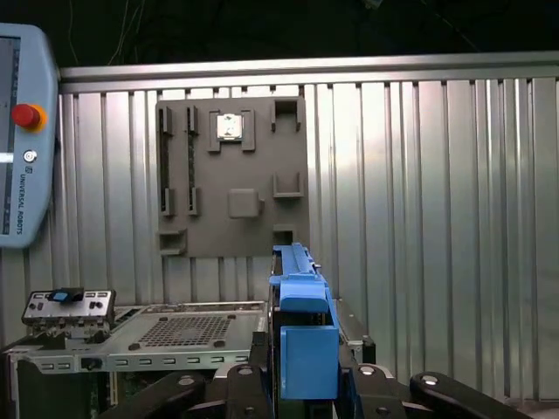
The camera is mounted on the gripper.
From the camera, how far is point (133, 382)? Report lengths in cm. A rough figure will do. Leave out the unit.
47
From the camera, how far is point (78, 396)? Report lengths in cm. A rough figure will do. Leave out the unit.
44
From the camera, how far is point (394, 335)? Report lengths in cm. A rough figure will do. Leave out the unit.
48
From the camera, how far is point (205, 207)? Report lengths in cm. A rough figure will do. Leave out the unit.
48
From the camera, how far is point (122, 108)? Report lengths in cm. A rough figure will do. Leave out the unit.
48
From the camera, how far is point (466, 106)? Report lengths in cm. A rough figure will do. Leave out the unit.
48
